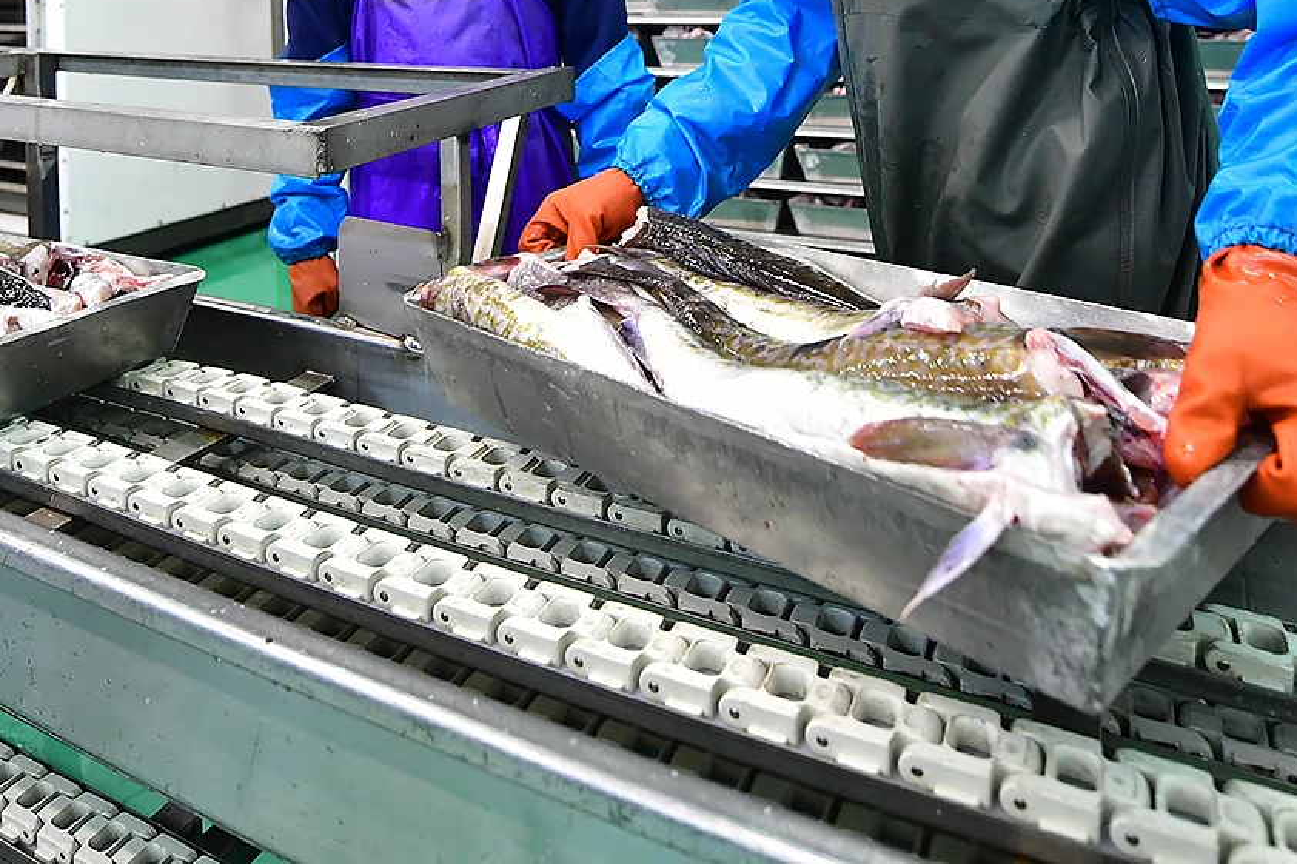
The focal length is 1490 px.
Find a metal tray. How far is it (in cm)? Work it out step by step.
Position in the image: (869, 513)
Opposite edges: (432, 365), (1196, 599)
Size in the image = sqrt((1196 - 432)^2 + (599 - 365)^2) = 799 px
Physical size: about 56.2 cm
Depth = focal length * physical size / size in the image = 1490 * 56.2 / 799 = 104.8 cm
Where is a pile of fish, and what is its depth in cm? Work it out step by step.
Position in the image: (855, 375)
Opposite edges: (418, 288), (1163, 467)
Size in the image = sqrt((1163 - 418)^2 + (467 - 288)^2) = 766 px
Physical size: about 60.3 cm
Depth = focal length * physical size / size in the image = 1490 * 60.3 / 766 = 117.3 cm
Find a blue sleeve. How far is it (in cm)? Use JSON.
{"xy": [328, 45], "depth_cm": 269.6}
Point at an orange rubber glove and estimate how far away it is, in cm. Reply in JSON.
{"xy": [1286, 387], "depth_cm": 104.3}
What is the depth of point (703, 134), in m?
1.83
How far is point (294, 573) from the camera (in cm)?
133.2
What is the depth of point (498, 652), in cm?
121.9
